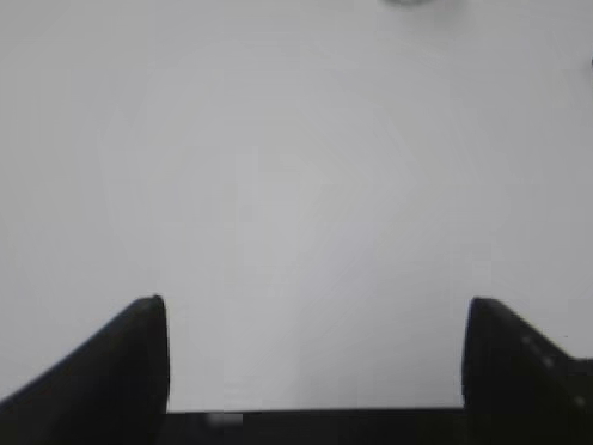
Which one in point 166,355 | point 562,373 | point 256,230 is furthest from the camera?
point 256,230

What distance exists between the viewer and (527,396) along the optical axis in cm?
9.0

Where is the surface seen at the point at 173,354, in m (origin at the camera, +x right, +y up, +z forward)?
(-0.073, -0.078, 0.358)

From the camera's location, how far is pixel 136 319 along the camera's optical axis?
10.6 centimetres

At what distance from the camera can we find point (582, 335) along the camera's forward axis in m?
0.347

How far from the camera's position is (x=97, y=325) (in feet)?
1.204

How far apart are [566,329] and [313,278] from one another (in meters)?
0.150

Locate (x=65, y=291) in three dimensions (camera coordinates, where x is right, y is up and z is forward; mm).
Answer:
(-145, -43, 375)

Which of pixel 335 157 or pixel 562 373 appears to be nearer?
pixel 562 373

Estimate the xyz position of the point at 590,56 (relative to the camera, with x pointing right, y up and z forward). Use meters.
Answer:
(0.203, 0.114, 0.401)

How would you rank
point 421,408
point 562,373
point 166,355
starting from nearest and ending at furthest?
1. point 562,373
2. point 166,355
3. point 421,408

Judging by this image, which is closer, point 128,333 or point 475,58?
point 128,333

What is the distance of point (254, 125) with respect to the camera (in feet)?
1.319

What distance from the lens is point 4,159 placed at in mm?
406

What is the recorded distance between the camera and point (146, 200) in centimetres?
39.0

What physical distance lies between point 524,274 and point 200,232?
0.665 feet

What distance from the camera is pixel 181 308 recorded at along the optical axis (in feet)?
1.204

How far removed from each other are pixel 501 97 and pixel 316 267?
17.2 centimetres

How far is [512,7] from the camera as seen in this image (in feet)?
1.367

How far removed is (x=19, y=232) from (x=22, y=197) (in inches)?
0.96

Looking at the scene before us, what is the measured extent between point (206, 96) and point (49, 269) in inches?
6.07

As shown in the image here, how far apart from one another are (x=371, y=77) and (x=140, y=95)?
0.164 metres

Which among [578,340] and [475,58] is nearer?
[578,340]
